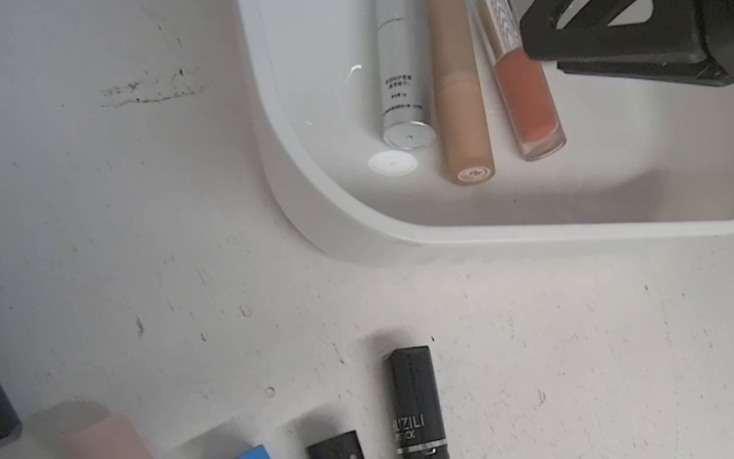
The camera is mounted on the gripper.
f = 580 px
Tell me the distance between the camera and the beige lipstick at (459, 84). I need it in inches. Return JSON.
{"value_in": 11.1}
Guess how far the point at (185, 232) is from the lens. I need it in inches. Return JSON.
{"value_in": 9.5}
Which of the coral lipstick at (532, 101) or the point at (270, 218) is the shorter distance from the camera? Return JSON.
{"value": "point at (270, 218)"}
